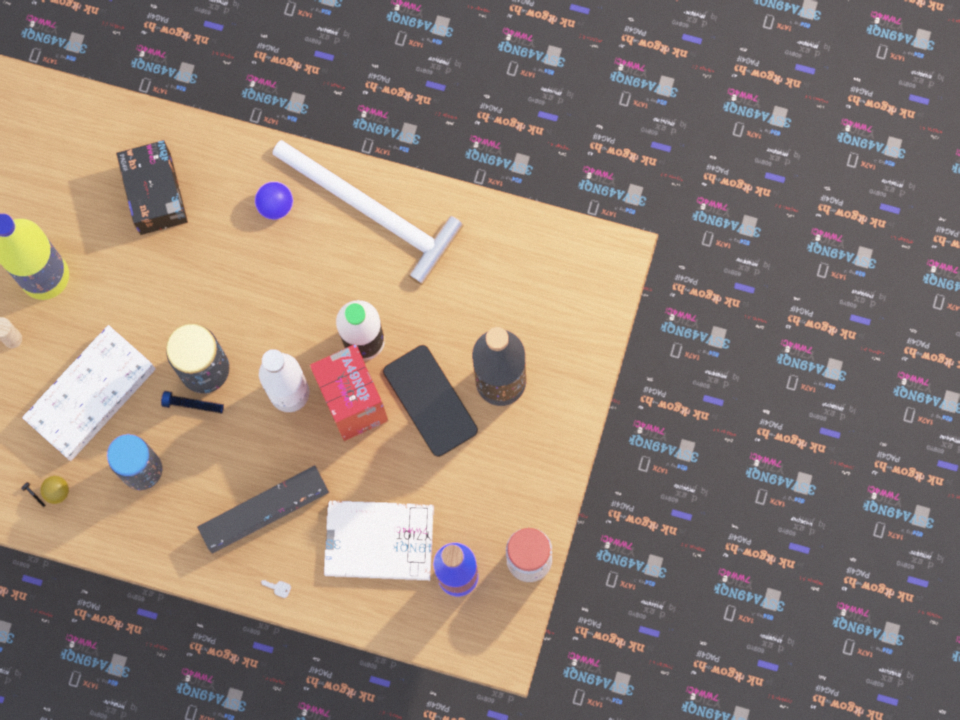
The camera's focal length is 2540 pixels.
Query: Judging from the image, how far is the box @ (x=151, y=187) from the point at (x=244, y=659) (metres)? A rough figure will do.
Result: Approximately 0.9 metres.
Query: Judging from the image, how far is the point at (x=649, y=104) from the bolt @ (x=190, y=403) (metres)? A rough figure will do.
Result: Approximately 1.2 metres.
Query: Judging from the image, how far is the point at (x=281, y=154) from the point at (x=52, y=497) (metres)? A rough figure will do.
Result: Approximately 0.6 metres.
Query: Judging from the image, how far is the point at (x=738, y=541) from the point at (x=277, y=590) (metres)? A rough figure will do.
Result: Approximately 1.0 metres.
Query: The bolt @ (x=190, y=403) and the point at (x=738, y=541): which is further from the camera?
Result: The point at (x=738, y=541), it's more distant.
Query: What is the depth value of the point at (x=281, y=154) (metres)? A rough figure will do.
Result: I'd say 3.9 metres.
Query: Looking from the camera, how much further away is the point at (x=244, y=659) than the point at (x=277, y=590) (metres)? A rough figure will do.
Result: Close to 0.6 metres.
